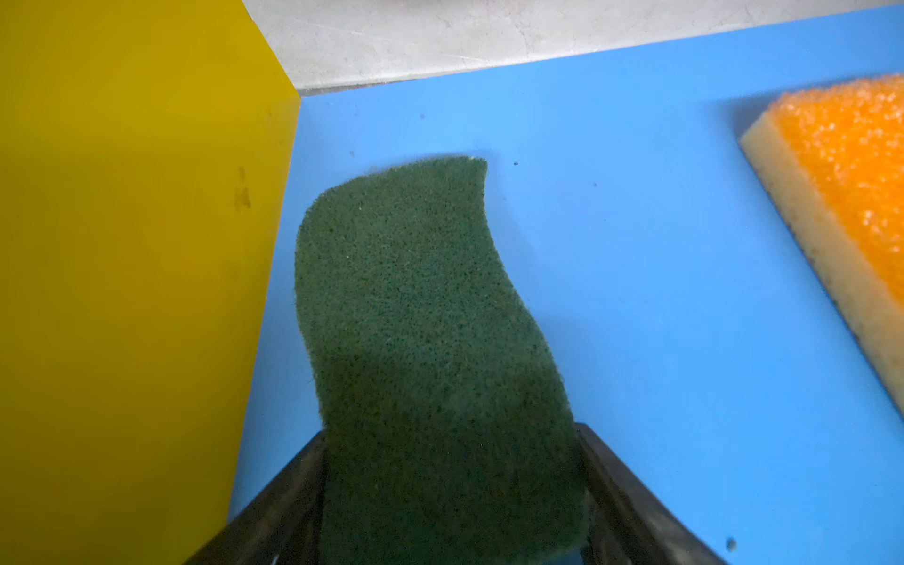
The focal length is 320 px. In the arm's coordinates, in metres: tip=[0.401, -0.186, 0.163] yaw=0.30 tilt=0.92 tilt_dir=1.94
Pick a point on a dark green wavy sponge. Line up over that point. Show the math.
Dark green wavy sponge: pixel (430, 318)
Spot straight below the gripper: (453, 448)
Offset right in the picture ≈ -0.004 m
Offset up in the picture ≈ 0.034 m
Picture right, in the arm's axes = (cos(yaw), sin(yaw)) = (cos(0.30), sin(0.30)) = (0.955, 0.296)
Picture up, in the arm's axes = (-sin(yaw), cos(yaw)) = (-0.296, 0.955)
Move = offset right · picture right + offset up · picture up = -0.004 · (0.955, 0.296) + 0.034 · (-0.296, 0.955) = (-0.014, 0.031) m
Target = tip + move = (0.401, -0.186) + (-0.014, 0.031) = (0.387, -0.155) m
Distance to move = √((-0.014)² + 0.031²) = 0.034 m
Lined up to begin with (within 0.02 m)? 0.034 ≥ 0.02, so no
